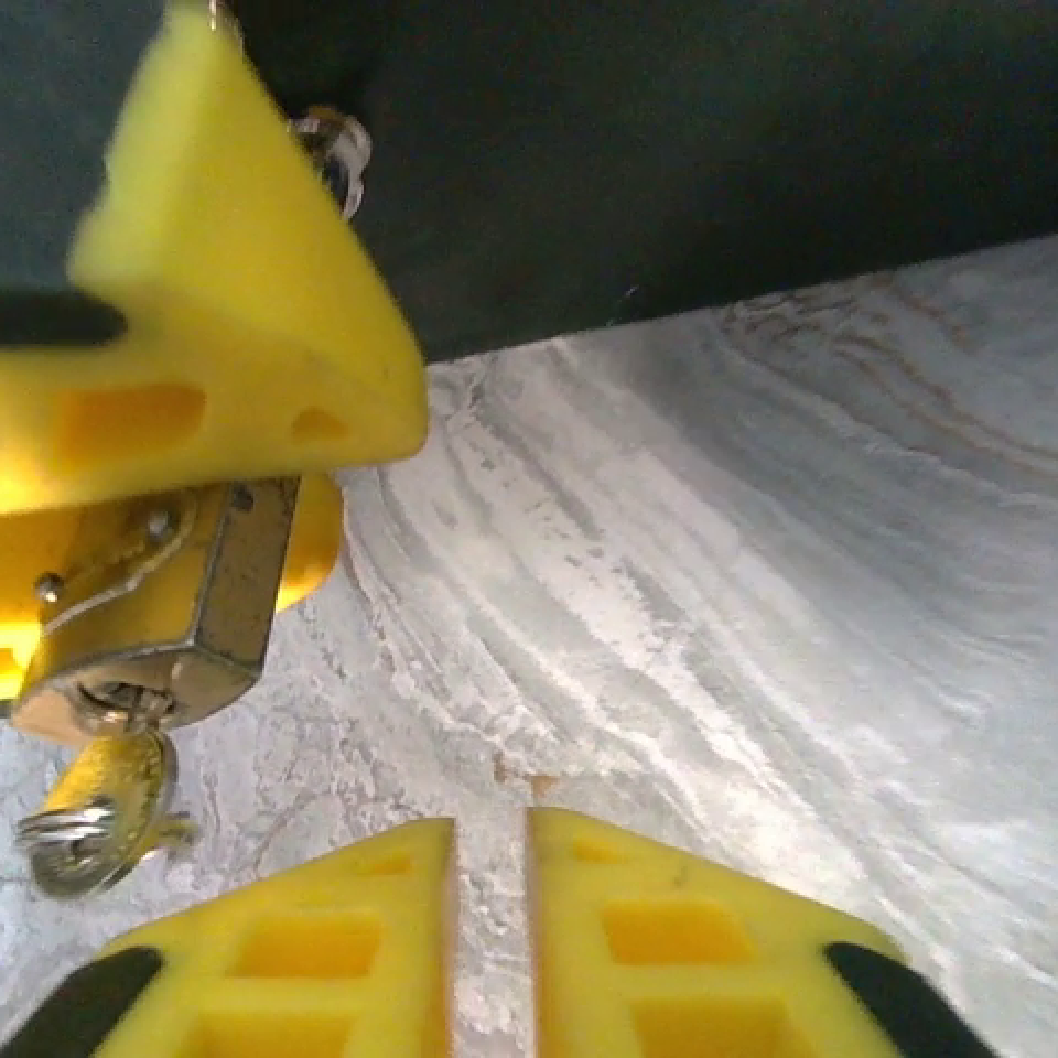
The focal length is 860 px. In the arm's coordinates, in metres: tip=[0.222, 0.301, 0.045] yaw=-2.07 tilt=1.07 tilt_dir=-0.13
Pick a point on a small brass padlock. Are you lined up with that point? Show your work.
Small brass padlock: at (166, 622)
Spot straight below the gripper: (618, 884)
Gap right in the picture ~ -0.003 m
Gap up in the picture ~ 0.012 m
Picture right, in the arm's axes = (cos(yaw), sin(yaw)) = (cos(-2.07), sin(-2.07)) = (-0.479, -0.878)
Picture up, in the arm's axes = (-sin(yaw), cos(yaw)) = (0.878, -0.479)
Move = gap right * picture right + gap up * picture up = -0.003 * (-0.479, -0.878) + 0.012 * (0.878, -0.479) = (0.012, -0.003) m
New position = tip + move = (0.222, 0.301) + (0.012, -0.003) = (0.234, 0.298) m
Distance to move = sqrt(0.012**2 + (-0.003)**2) = 0.012 m
Lined up (within 0.02 m)? 0.012 < 0.02, so yes
